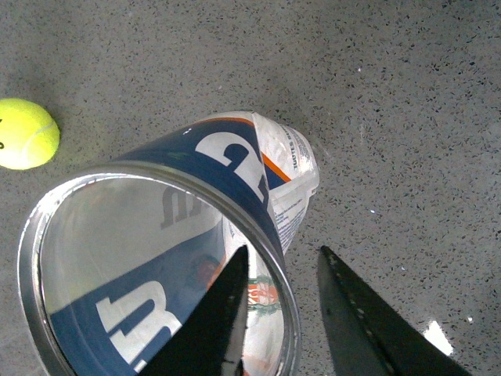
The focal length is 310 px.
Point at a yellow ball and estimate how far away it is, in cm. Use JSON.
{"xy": [28, 129], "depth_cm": 29.1}
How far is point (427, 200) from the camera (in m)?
0.244
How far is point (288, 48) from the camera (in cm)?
25.7
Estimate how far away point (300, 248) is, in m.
0.279
